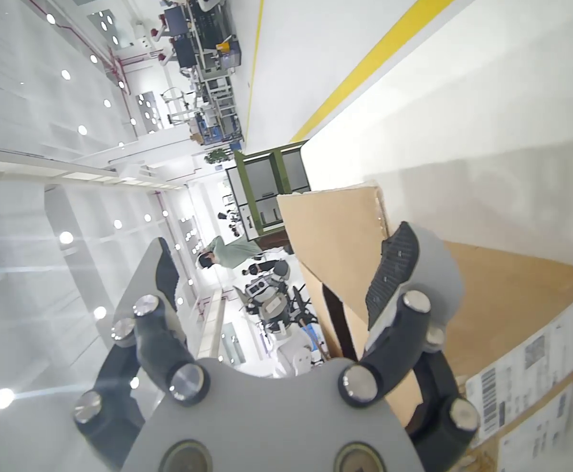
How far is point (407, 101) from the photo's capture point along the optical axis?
0.853ft

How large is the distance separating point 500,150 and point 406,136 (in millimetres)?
116

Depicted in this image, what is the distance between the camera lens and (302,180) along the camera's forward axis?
219.5 cm

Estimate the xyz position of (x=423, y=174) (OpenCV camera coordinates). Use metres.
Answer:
(0.170, -0.076, 0.278)

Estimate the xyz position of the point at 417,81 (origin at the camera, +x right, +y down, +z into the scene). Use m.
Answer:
(0.144, -0.170, 0.235)

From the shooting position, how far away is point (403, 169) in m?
0.31

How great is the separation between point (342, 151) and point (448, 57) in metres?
0.27

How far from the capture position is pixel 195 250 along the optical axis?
6912mm

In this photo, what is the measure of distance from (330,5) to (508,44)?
5.551ft

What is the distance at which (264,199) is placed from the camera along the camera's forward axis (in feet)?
6.96

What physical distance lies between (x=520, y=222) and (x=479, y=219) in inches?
1.55

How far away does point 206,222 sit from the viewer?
21.965ft

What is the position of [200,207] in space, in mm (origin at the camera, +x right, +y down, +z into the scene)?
(-2595, -827, 6640)

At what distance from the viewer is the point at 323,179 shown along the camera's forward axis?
0.61 m

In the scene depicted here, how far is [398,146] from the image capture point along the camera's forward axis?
30.0cm

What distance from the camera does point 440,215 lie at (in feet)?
0.91

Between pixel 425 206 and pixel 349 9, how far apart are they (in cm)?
146.9

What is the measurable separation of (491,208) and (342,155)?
29.7cm
